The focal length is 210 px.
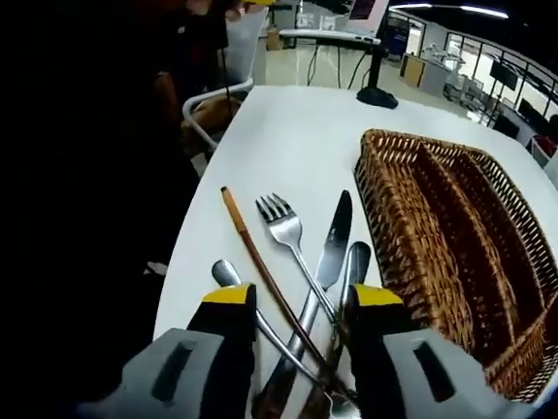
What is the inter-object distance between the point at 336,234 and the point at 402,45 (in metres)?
6.464

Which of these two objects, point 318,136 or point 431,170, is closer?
point 431,170

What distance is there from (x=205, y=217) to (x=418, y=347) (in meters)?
0.195

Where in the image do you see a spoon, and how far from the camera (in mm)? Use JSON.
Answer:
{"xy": [231, 276], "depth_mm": 155}

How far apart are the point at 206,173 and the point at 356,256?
0.623 feet

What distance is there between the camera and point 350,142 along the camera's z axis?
0.905ft

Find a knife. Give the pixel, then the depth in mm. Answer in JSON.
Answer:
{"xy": [332, 244], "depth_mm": 171}

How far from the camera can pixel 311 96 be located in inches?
15.71

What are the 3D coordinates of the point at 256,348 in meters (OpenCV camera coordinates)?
(-0.018, 0.099, 0.122)

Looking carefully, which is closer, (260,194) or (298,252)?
(298,252)

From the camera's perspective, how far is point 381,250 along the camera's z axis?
15.2 centimetres

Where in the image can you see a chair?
(251,48)

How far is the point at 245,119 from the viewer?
1.078 feet

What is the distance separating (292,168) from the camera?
9.36 inches

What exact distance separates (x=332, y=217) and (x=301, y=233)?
38 millimetres

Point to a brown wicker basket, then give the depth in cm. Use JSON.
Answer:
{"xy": [462, 244], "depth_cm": 13.2}

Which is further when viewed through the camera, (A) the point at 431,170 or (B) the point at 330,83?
(B) the point at 330,83

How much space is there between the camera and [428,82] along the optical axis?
2973 mm

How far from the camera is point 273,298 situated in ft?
0.478

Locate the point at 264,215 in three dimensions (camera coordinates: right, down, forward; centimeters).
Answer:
(-1.3, 0.5, 18.8)

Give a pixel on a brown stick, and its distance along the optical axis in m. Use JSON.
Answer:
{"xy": [248, 244], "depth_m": 0.171}

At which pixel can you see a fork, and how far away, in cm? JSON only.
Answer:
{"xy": [287, 229], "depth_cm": 17.4}

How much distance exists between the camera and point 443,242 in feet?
0.505
